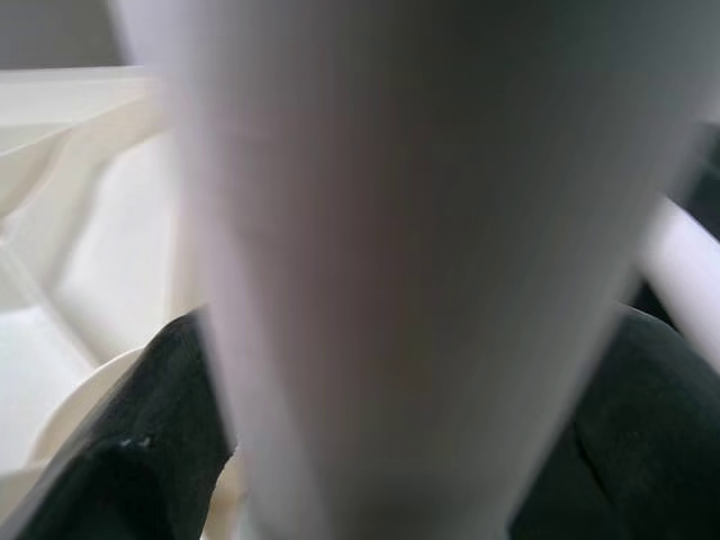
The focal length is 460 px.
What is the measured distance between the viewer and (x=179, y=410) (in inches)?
2.39

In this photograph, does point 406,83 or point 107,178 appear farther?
point 107,178

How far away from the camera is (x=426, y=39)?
6.1 cm

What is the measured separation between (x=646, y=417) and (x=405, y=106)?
53 millimetres

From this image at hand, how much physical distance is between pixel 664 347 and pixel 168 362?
2.75 inches

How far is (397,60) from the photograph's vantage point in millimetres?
62

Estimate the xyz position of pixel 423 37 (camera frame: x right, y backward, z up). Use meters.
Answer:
(0.008, -0.061, 0.031)

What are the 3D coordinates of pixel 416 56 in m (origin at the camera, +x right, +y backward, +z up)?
(0.008, -0.061, 0.028)

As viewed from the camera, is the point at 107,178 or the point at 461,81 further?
the point at 107,178

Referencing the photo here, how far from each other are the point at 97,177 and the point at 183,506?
0.298 m

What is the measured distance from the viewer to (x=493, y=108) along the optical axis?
6.2cm

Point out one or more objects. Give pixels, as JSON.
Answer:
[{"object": "leg", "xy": [415, 270]}]

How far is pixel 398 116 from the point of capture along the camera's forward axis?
62 millimetres

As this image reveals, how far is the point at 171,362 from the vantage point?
64mm

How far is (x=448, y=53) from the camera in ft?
0.200

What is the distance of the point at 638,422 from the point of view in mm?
62
